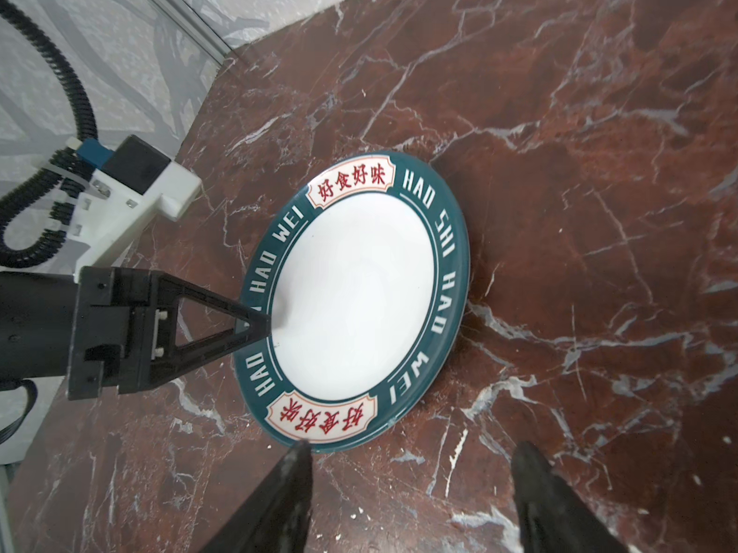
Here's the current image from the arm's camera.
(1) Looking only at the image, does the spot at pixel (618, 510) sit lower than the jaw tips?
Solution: yes
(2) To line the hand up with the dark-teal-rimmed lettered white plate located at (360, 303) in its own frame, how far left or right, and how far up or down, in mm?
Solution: left: 32; down: 31
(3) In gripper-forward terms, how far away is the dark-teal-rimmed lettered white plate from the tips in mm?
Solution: 132
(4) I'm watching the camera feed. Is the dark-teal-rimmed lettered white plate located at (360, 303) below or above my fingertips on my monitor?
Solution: above
